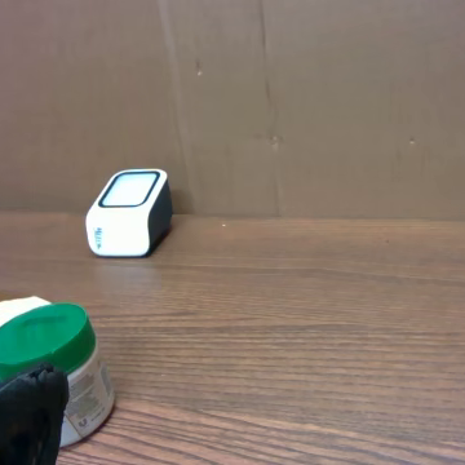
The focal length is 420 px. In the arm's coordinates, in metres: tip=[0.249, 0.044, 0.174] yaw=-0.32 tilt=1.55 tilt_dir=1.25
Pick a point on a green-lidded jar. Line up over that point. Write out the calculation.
Green-lidded jar: pixel (48, 336)
Spot straight below the gripper: below the picture
Gap right in the picture ≈ -0.169 m
Gap up in the picture ≈ 0.155 m
Picture right, in the arm's axes = (cos(yaw), sin(yaw)) = (cos(-0.32), sin(-0.32)) = (0.949, -0.315)
Picture up, in the arm's axes = (-sin(yaw), cos(yaw)) = (0.315, 0.949)
Move = gap right · picture right + gap up · picture up = -0.169 · (0.949, -0.315) + 0.155 · (0.315, 0.949) = (-0.112, 0.200) m
New position = tip + move = (0.249, 0.044) + (-0.112, 0.200) = (0.137, 0.244) m
Distance to move = √((-0.112)² + 0.200²) = 0.229 m
Lined up before the move (within 0.02 m)? 0.229 ≥ 0.02, so no
